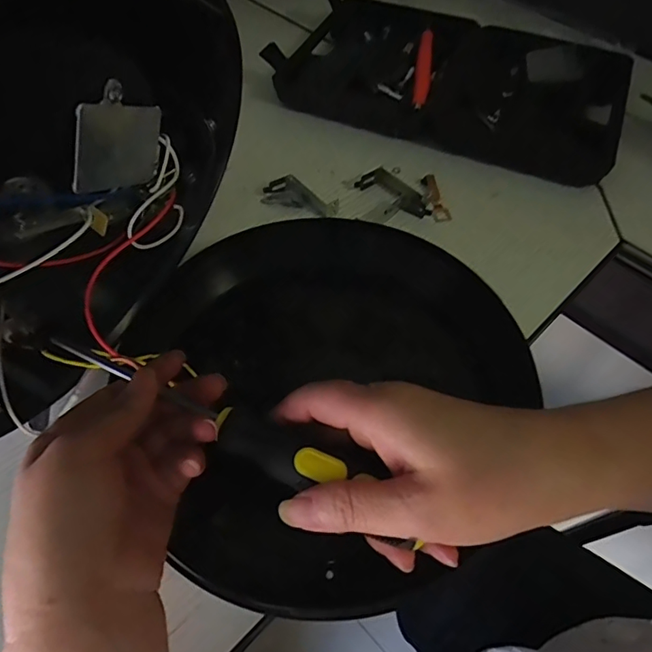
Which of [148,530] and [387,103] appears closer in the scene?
[148,530]

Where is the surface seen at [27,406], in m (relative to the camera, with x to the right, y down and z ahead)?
(-0.191, 0.052, 0.316)

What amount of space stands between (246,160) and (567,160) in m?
0.306

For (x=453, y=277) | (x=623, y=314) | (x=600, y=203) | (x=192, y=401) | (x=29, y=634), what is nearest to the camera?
(x=29, y=634)

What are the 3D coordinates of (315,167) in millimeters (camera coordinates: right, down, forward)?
(-10, -152, 470)

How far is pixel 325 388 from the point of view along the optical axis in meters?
0.215

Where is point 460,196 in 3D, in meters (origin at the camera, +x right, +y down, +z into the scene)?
(0.122, -0.118, 0.447)

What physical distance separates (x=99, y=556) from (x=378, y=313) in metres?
0.238

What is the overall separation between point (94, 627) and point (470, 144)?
470mm

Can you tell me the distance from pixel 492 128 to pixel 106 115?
390 mm

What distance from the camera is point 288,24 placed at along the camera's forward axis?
61.1cm

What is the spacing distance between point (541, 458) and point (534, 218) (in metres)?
0.303

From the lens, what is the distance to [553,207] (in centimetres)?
43.4

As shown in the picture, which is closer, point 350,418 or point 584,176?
point 350,418

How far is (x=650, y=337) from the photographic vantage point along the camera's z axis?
47.9 cm

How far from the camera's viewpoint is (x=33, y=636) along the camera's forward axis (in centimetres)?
16.7

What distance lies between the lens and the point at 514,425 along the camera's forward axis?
0.635 ft

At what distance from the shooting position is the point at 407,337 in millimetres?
358

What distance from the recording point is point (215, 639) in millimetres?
271

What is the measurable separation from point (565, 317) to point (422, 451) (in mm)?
447

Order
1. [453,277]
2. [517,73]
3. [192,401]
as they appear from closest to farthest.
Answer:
[192,401], [453,277], [517,73]

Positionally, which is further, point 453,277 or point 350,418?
point 453,277

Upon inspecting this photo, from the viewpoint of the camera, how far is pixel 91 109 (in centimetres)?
23.0
